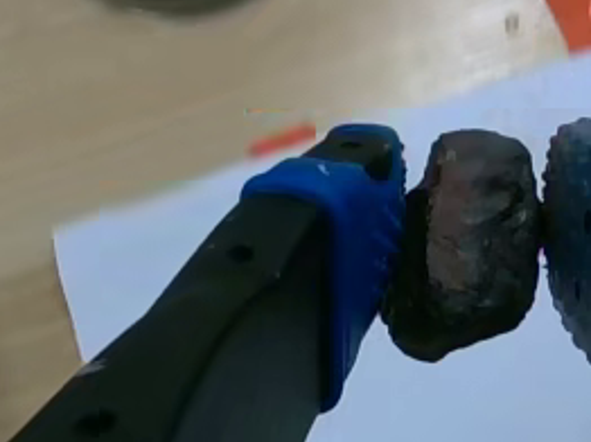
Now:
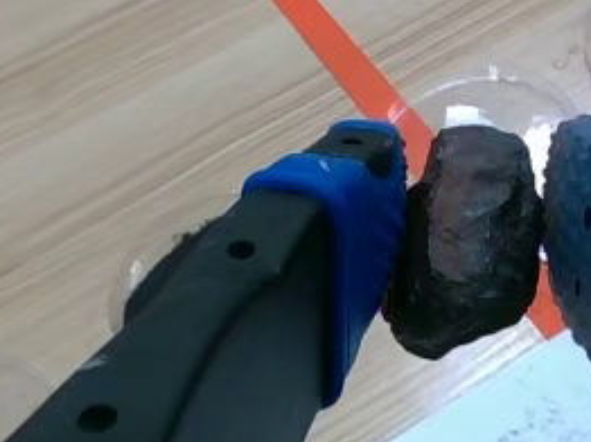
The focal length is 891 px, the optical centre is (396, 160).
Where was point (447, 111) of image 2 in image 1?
out of view
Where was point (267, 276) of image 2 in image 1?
on the gripper
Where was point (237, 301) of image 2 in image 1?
on the gripper
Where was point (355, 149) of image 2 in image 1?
on the gripper
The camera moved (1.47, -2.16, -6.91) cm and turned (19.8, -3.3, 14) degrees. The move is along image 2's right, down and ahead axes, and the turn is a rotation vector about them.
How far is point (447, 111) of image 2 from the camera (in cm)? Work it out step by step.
Match in image 1: out of view, so can't triangulate
Estimated depth ≈ 39.7 cm
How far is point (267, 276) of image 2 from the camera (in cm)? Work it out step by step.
Match in image 1: it moves with the camera, so can't triangulate
Estimated depth ≈ 9.7 cm
